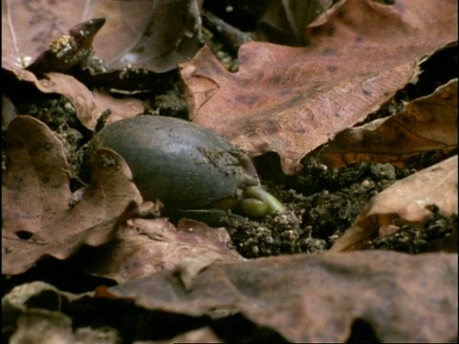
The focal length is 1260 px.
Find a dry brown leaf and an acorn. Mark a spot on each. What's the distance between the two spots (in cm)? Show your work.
Dry brown leaf: at (160, 248), depth ≈ 18.3 cm
Acorn: at (187, 167), depth ≈ 19.7 cm
Gap in the image plane ≈ 1.2 cm
Depth gap = 19.7 − 18.3 = 1.4 cm
Total distance = √(gap in the image plane² + depth gap²) = √(1.2² + 1.4²) = 1.8 cm
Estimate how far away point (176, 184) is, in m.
0.195
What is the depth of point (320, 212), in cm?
19.9
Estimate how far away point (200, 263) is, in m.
0.172
